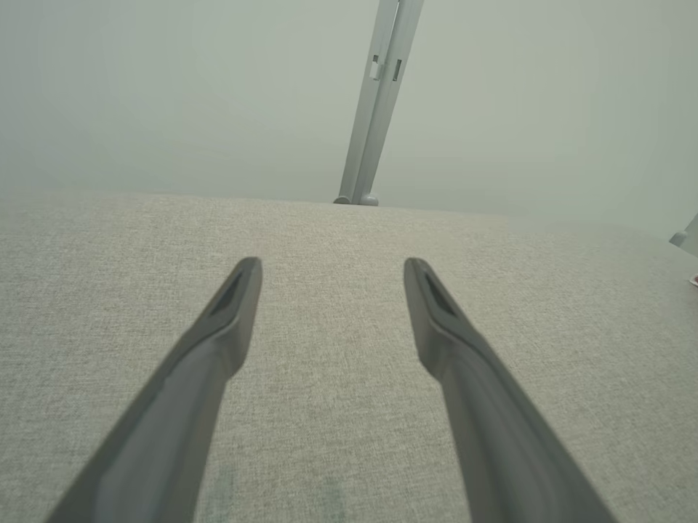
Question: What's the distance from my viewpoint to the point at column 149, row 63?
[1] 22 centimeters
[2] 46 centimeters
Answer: [2]

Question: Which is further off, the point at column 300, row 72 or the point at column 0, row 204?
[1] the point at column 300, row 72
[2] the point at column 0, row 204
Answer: [1]

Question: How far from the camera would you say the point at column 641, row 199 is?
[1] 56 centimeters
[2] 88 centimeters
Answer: [2]

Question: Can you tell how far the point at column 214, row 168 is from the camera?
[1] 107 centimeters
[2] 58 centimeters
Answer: [2]

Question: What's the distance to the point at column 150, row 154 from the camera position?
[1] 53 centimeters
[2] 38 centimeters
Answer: [1]

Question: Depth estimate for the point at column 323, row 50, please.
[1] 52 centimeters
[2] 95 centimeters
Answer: [1]

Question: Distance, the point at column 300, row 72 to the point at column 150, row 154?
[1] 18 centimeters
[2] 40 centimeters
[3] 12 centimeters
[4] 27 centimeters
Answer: [4]

